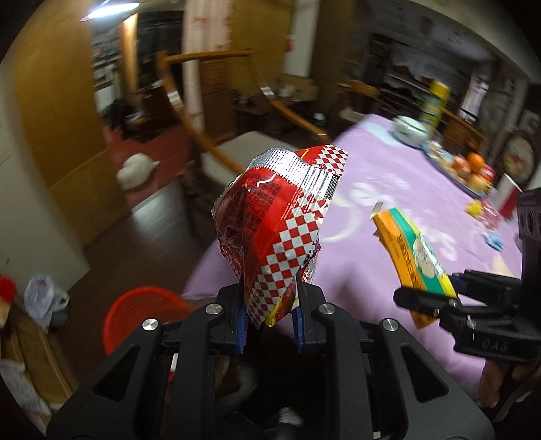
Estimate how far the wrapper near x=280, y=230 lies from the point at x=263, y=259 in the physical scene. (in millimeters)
12 mm
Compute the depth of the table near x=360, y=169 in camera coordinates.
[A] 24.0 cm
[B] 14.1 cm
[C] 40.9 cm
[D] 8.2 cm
[C]
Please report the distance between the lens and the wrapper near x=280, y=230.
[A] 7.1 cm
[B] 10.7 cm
[A]
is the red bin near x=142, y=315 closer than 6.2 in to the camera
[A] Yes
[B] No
[B]
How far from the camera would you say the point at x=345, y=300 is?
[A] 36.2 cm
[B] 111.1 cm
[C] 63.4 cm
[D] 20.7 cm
[D]
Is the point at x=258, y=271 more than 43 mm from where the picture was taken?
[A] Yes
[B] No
[A]
